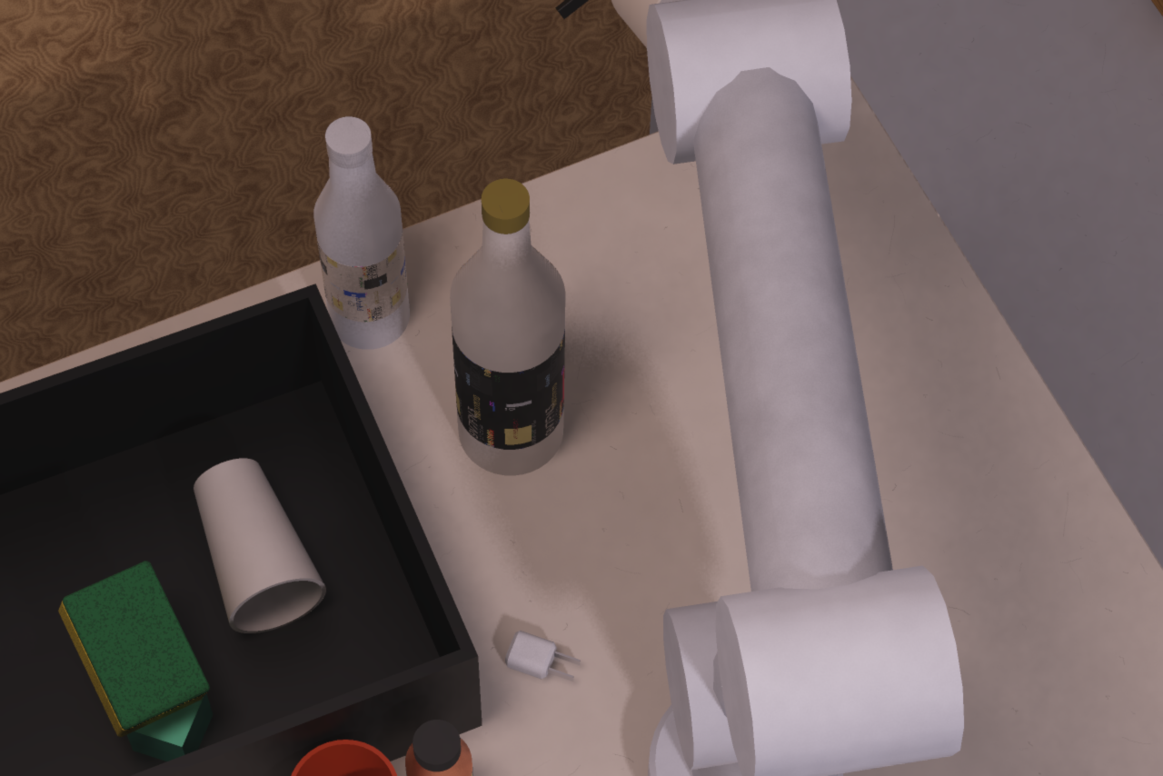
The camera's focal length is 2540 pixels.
Operator: Checking: how far is the cup near <254, 549> from my camera right now in meters? No need to be exact.
Robot: 1.7 m.
Operator: The bottle near <438, 751>: more than 3 m from the lens or not? Answer yes or no.
Robot: No.
Operator: Can you tell how far the surface at <1065, 148> is from the camera in meters? No need to be exact.
Robot: 2.7 m.
Operator: Which of the two, the charger near <535, 656> or the surface at <969, 95>, is further from the camera?
Robot: The surface at <969, 95>.
